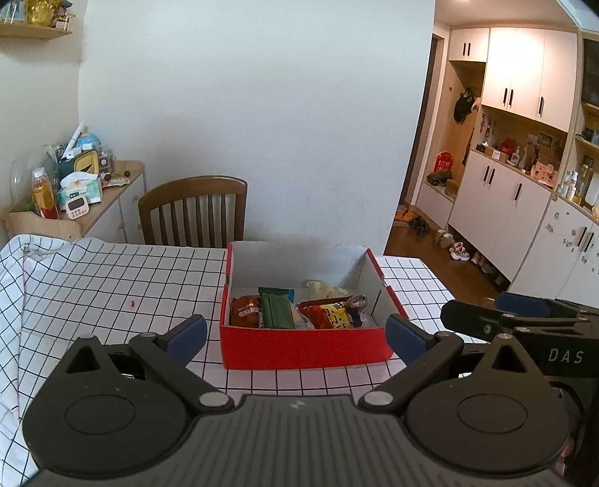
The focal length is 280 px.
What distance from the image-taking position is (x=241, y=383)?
0.387m

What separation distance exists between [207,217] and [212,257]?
54.6 centimetres

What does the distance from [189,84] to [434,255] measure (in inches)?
91.89

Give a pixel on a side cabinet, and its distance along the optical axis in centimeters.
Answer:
(112, 202), 80.8 centimeters

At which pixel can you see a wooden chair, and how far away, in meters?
(199,212), 1.096 meters

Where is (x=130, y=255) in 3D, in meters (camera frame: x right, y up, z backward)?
(-0.412, -0.015, -0.607)

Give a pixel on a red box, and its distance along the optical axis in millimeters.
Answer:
(303, 348), 384 millimeters

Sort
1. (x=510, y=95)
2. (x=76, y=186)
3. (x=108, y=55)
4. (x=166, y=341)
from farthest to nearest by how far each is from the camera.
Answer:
(x=510, y=95)
(x=108, y=55)
(x=76, y=186)
(x=166, y=341)

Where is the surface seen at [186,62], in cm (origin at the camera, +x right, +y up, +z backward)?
(-45.7, 77.4, -90.6)

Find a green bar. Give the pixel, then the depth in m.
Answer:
(276,309), 0.437 m

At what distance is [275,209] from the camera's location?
1.351 meters

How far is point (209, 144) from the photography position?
3.684 ft

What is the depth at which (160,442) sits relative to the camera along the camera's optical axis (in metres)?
0.041

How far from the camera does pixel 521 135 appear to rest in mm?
1749

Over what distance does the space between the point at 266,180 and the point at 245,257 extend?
79.9cm

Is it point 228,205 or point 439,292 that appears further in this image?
point 228,205

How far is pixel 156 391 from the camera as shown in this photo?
0.058m

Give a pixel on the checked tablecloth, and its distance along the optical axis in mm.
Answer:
(94, 292), 480 mm

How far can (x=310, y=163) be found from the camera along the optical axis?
1.247 metres

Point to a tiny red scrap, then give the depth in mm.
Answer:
(132, 304), 481 mm

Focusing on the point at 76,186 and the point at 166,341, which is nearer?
the point at 166,341

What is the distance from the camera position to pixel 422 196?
2959mm

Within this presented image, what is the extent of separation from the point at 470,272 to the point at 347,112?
189.5cm
